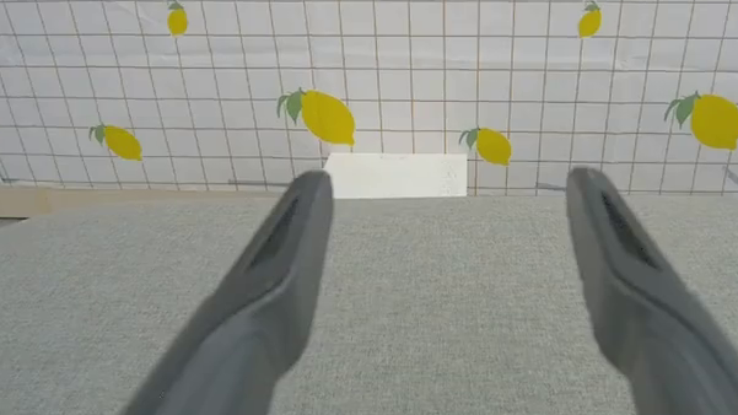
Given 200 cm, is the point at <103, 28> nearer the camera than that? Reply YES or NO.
YES
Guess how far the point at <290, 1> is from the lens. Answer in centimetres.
about 83.6 cm
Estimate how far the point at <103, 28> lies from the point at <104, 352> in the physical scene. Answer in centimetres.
about 70.4 cm
